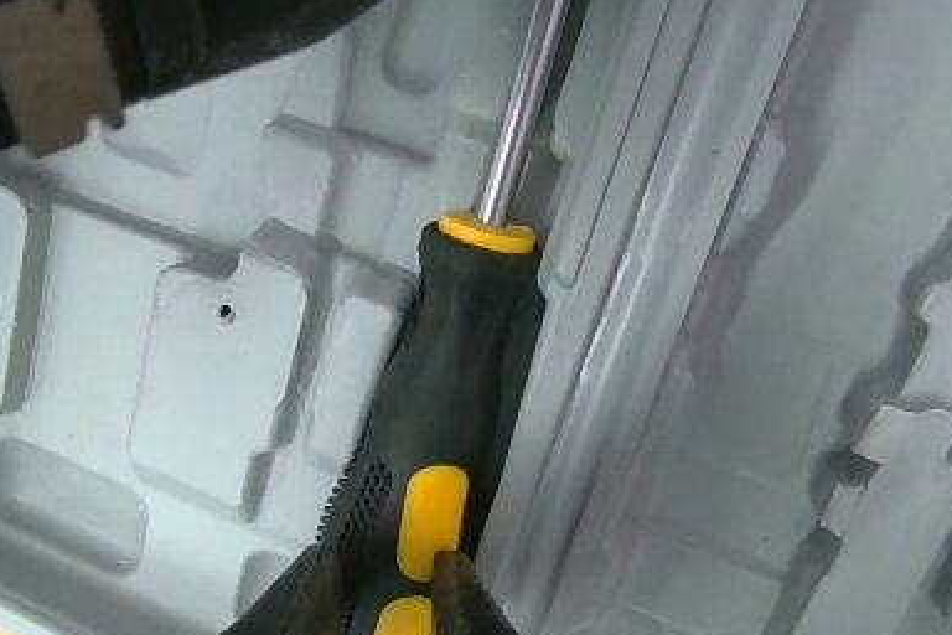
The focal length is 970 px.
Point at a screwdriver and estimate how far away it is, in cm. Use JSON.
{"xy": [415, 492], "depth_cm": 14.5}
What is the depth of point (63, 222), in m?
0.174
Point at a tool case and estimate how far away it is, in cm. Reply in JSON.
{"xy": [866, 467], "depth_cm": 13.8}
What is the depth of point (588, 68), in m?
0.138
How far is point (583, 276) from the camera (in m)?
0.141
